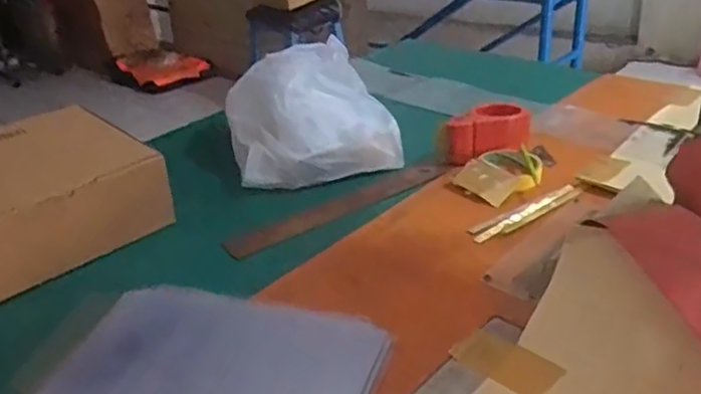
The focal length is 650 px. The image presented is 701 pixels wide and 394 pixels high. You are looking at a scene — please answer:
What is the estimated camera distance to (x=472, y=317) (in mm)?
687

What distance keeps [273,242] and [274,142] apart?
171 millimetres

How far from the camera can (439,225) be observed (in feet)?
2.65

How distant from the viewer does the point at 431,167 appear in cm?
95.0

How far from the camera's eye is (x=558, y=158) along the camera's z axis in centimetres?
96.3

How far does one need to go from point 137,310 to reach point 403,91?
84.6 centimetres

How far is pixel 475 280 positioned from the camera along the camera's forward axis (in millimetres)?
728

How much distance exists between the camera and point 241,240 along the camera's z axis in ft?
2.71

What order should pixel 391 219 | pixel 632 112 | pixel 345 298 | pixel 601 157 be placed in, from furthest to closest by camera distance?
pixel 632 112 > pixel 601 157 > pixel 391 219 > pixel 345 298

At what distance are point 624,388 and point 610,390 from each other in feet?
0.04

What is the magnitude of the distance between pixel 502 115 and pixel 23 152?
72.1 centimetres

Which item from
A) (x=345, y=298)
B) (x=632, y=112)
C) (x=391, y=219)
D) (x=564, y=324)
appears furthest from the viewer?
(x=632, y=112)

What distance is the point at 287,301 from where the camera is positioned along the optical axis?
68.6 cm

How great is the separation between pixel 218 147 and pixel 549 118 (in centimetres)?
55.0

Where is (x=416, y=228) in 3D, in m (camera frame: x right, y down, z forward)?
(0.081, 0.039, 0.803)

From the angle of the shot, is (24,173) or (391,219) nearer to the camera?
(391,219)

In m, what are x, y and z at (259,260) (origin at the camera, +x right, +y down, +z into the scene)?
(-0.113, 0.080, 0.815)

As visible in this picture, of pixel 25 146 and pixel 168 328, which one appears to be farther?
pixel 25 146

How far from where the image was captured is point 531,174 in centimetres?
87.4

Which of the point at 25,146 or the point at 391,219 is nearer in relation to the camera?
the point at 391,219

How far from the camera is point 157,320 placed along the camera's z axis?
2.097 ft

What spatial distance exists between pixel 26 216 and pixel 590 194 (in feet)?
2.26

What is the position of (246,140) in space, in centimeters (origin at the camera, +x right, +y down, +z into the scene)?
(-15.9, -8.7, 100.2)
